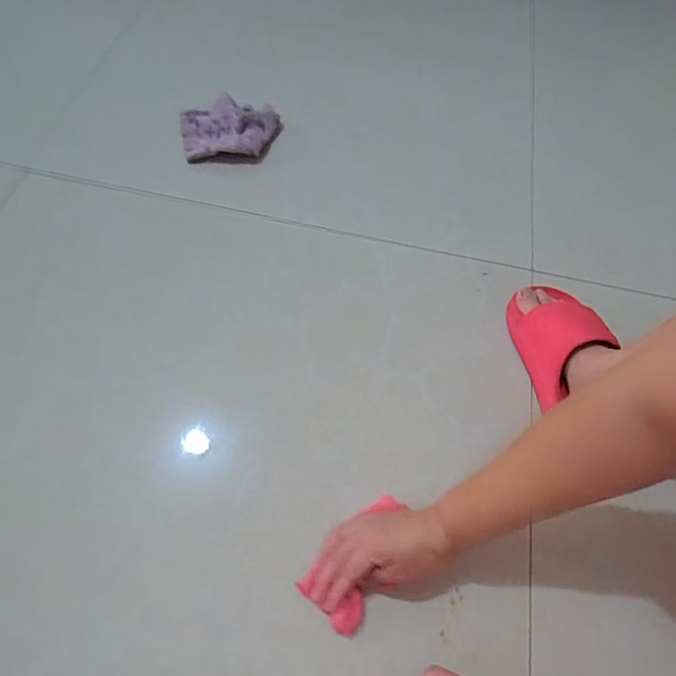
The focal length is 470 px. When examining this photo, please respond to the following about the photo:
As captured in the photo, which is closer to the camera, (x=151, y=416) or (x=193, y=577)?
(x=193, y=577)

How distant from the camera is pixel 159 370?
0.59m

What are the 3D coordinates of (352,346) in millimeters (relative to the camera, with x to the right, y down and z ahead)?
(20, 11, 625)

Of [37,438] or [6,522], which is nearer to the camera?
[6,522]

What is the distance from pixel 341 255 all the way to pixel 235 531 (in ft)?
1.29

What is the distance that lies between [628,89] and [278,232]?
1299 mm

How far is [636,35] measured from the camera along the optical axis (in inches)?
51.54

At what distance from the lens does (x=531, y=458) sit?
0.38 m

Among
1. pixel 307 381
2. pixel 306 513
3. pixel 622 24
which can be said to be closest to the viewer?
pixel 306 513

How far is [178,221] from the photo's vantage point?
27.60 inches

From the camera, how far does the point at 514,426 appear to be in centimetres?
56.4

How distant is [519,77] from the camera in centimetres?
137.2

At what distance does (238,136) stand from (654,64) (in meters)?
1.31

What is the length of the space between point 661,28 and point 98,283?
5.229 ft

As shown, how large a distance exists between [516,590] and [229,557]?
301 millimetres

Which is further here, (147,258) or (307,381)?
(147,258)

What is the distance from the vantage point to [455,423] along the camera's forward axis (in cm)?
57.8

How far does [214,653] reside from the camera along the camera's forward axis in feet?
1.47

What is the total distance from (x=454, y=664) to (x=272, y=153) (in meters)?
0.74

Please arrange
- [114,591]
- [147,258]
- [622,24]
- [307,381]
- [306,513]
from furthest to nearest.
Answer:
1. [622,24]
2. [147,258]
3. [307,381]
4. [306,513]
5. [114,591]

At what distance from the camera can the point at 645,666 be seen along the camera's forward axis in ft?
1.54

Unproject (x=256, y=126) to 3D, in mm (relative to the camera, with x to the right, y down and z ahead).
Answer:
(-133, -343, 772)

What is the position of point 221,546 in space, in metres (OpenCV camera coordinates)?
(-0.122, 0.219, 0.498)
